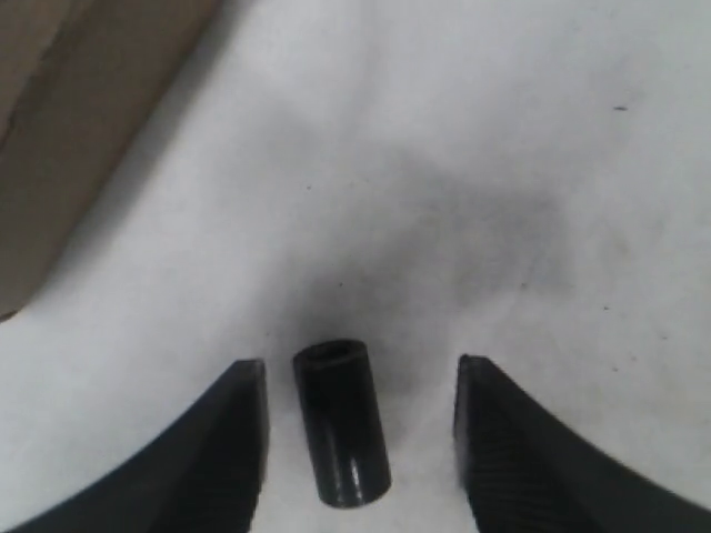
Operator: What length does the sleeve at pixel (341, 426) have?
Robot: about 0.036 metres
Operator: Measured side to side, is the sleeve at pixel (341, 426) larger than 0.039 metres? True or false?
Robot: false
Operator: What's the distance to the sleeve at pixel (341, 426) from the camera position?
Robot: about 0.119 metres
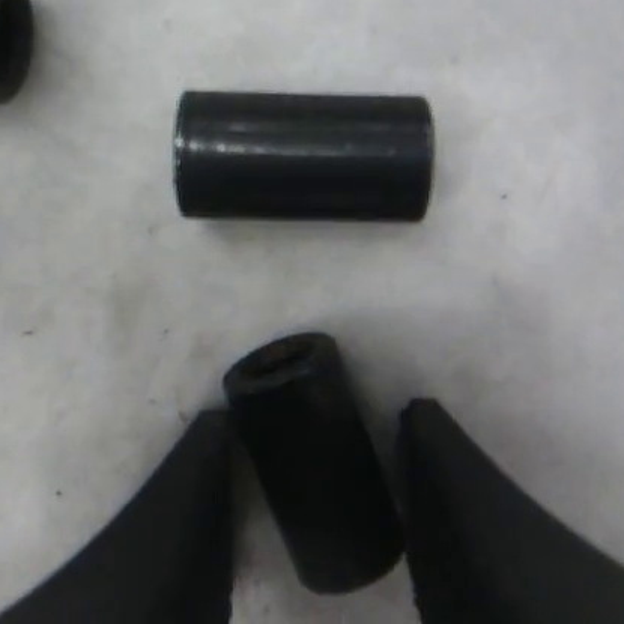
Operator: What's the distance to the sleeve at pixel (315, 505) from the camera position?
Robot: about 0.102 metres
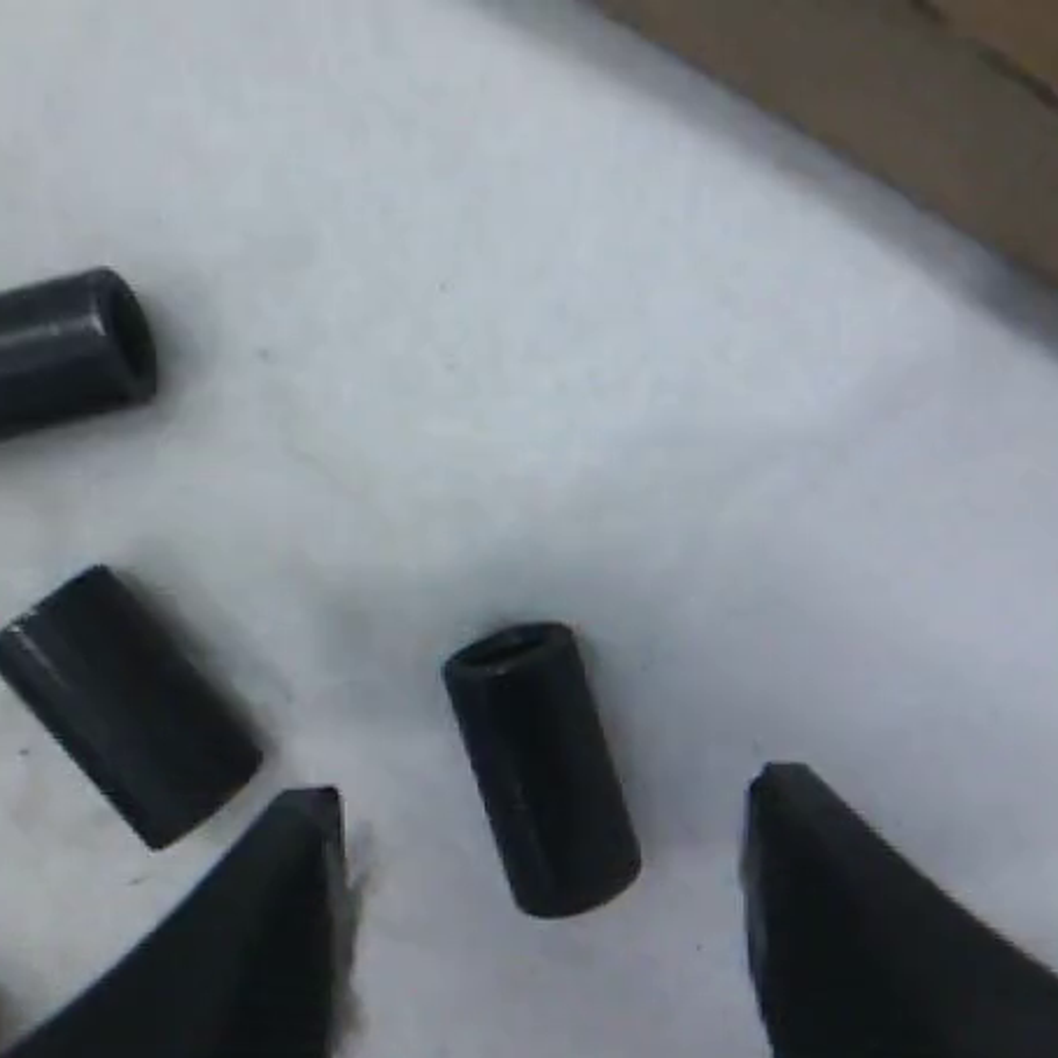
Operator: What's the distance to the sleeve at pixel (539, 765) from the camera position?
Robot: about 0.141 metres
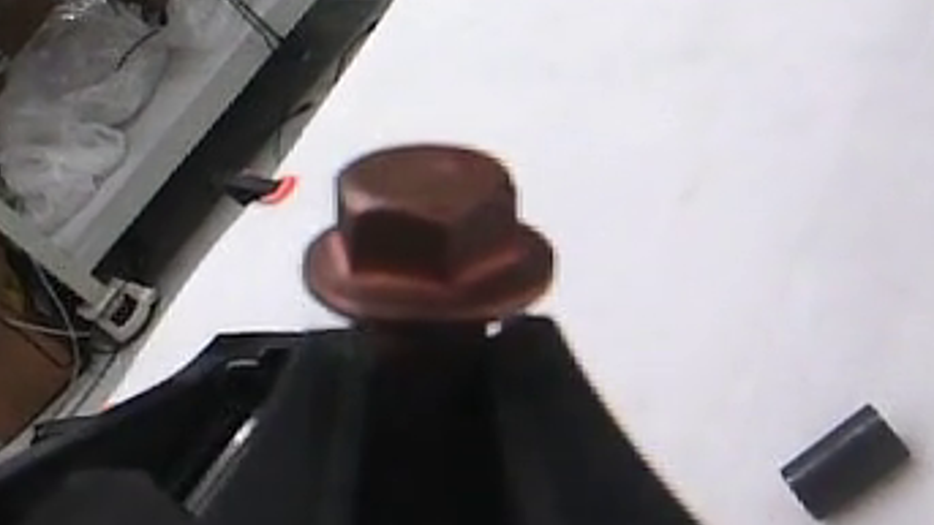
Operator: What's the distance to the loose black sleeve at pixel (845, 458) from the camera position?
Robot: about 0.393 metres
